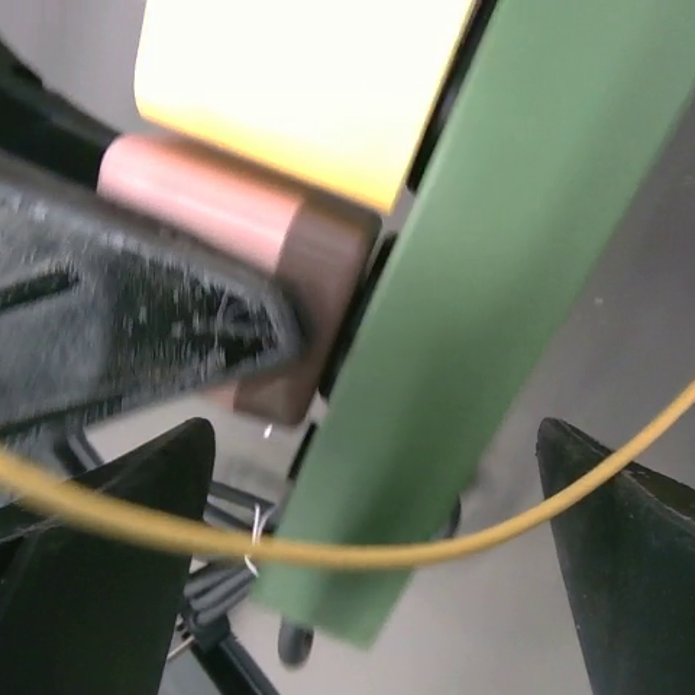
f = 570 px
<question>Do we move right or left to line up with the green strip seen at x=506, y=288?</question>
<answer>Right.</answer>
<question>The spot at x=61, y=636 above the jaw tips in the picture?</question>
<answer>No.</answer>
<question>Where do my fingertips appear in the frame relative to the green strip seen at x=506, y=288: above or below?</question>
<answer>Below.</answer>
